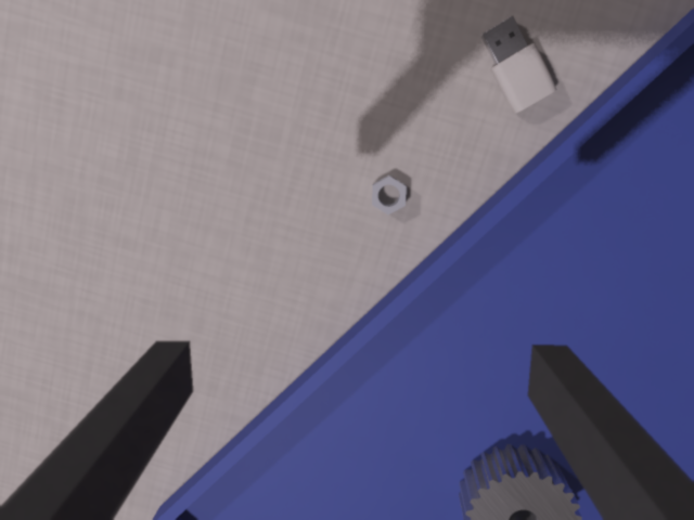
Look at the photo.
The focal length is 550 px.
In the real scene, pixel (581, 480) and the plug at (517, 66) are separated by 151 millimeters, point to point.
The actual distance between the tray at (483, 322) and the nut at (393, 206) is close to 61 millimeters.
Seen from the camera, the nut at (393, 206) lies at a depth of 212 millimeters.
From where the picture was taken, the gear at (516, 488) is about 219 millimeters away.
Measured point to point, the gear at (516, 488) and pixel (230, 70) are 198 millimeters apart.
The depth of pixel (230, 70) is 210 millimeters.
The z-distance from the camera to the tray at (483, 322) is 224 millimeters.
